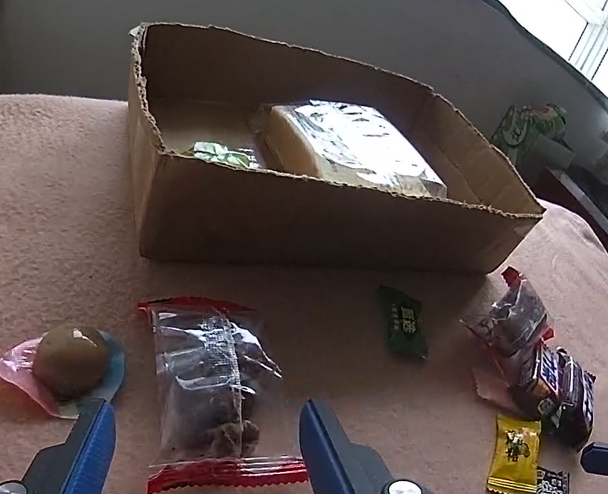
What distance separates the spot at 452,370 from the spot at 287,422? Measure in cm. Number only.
10.6
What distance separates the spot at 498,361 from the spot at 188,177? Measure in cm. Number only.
18.9
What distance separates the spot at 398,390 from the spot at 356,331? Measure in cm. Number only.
3.6
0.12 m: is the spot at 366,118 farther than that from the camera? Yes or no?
Yes
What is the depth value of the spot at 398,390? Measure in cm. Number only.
19.8
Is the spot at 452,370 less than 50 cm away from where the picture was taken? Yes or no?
Yes
